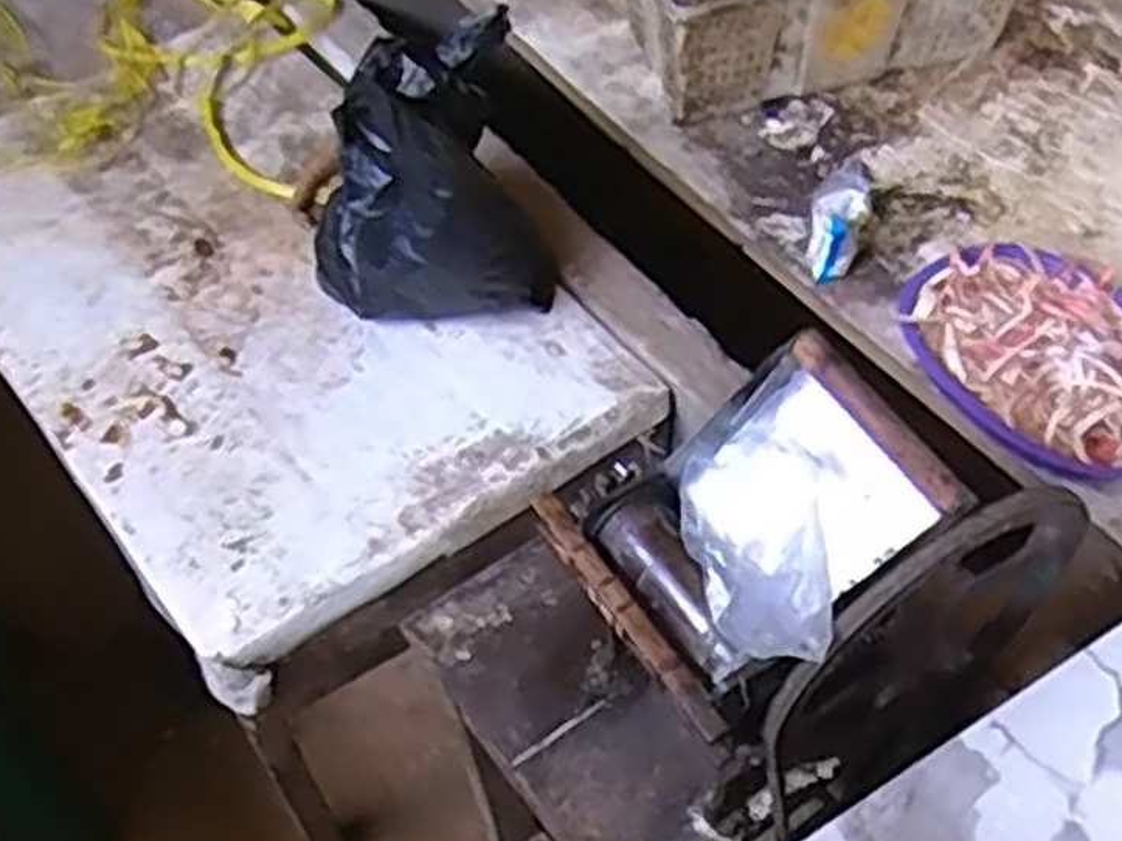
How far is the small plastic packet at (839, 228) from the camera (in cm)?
127.8
